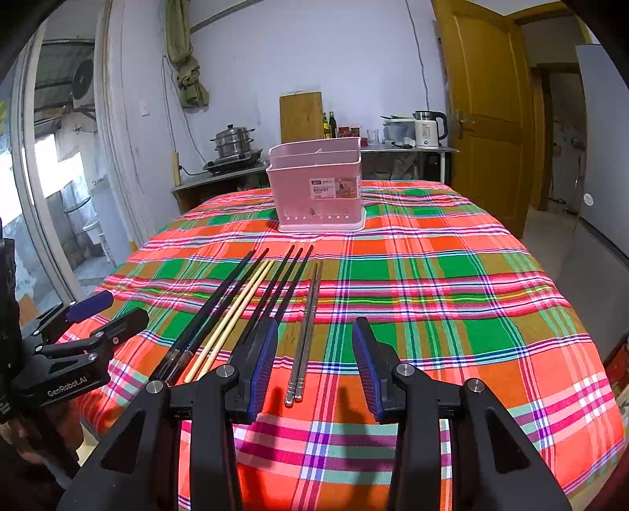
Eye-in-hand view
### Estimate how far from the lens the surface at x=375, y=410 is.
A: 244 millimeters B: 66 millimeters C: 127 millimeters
B: 66 millimeters

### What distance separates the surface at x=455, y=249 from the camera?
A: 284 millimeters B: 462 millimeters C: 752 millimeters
A: 284 millimeters

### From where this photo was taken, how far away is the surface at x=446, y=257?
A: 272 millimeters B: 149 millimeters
A: 272 millimeters

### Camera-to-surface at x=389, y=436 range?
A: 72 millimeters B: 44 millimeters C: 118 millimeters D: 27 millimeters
C: 118 millimeters

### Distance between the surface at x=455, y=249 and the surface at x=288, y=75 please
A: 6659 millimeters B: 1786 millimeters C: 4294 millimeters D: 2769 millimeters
B: 1786 millimeters

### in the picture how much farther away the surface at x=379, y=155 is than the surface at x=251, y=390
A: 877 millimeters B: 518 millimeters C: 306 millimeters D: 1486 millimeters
D: 1486 millimeters

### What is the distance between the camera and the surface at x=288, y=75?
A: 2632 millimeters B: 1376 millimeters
B: 1376 millimeters

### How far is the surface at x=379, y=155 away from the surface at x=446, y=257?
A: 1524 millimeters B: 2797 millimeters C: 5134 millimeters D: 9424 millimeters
A: 1524 millimeters

